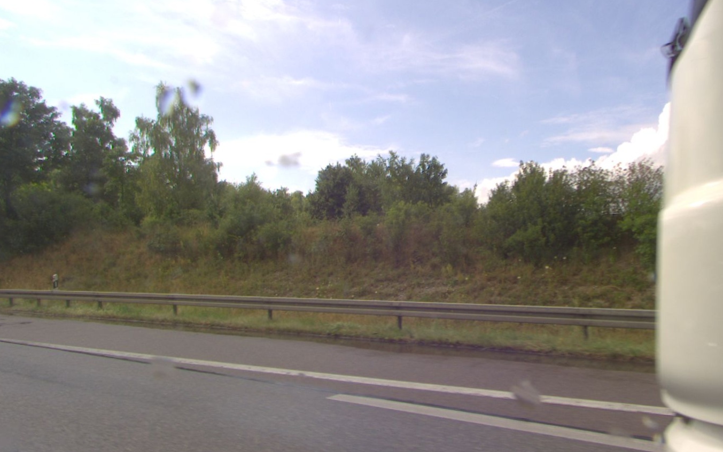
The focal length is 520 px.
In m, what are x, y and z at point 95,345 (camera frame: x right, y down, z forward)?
(-5.20, 2.29, 10.83)

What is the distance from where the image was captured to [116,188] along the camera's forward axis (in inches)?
1729

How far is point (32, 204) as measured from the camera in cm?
3415

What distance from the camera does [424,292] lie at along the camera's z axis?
1809 cm

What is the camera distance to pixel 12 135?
116 ft

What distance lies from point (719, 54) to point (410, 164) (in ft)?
135

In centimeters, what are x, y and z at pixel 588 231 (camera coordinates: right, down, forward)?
(721, 16, 1605)

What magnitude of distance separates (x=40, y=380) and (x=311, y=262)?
627 inches

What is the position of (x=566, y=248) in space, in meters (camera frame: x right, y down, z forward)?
(6.82, 0.69, 16.79)

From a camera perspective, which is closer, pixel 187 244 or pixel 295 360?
pixel 295 360

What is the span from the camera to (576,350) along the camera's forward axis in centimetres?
836

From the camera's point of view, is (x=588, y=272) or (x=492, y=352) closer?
(x=492, y=352)

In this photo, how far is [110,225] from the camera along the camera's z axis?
3540 centimetres

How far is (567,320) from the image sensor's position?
29.4 feet

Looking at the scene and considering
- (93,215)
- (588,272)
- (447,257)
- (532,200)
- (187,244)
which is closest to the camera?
(588,272)

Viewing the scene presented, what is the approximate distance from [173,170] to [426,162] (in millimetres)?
32458

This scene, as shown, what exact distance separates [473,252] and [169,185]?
49576mm

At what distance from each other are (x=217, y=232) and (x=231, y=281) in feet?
14.5

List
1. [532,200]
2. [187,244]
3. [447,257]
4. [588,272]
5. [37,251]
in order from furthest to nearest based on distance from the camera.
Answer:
1. [37,251]
2. [187,244]
3. [447,257]
4. [532,200]
5. [588,272]

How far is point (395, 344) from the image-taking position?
1052cm

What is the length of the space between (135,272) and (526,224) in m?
20.4

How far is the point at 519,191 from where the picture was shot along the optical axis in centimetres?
1907

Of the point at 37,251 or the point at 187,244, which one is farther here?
the point at 37,251
